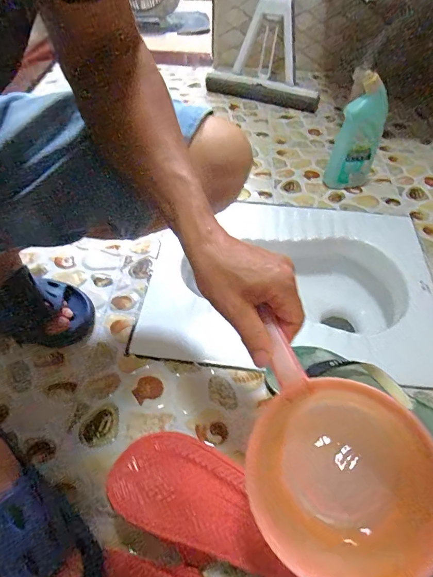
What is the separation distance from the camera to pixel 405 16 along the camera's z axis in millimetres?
1065

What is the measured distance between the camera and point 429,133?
3.607 feet

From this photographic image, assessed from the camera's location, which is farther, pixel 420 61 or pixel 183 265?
pixel 420 61

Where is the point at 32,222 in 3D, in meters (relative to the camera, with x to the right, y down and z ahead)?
(-0.205, -0.073, 0.402)

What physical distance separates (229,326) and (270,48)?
1008 millimetres

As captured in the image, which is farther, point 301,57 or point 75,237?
point 301,57

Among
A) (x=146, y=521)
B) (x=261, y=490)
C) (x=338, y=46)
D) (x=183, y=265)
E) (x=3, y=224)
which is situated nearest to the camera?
(x=261, y=490)

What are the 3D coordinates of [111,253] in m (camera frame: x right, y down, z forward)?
(-0.208, -0.069, 0.713)

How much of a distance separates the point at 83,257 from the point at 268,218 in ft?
1.34

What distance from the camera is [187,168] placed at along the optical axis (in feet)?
1.11

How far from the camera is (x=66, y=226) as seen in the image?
0.41 m

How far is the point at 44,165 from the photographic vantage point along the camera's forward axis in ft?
1.30

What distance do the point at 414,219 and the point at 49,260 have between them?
0.77 metres

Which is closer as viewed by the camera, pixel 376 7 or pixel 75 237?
pixel 75 237

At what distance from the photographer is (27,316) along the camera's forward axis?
0.55 m

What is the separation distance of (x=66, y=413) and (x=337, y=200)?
2.343 feet

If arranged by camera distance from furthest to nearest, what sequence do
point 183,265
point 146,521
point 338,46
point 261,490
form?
1. point 338,46
2. point 183,265
3. point 146,521
4. point 261,490

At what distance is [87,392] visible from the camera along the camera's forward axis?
515 mm

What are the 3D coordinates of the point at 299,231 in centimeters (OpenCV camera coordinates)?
(18.0, -12.3, 77.9)

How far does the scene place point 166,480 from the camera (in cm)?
37.8

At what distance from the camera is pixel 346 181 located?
0.84m

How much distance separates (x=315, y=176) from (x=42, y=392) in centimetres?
76.2

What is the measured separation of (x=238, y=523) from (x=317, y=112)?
3.846 ft
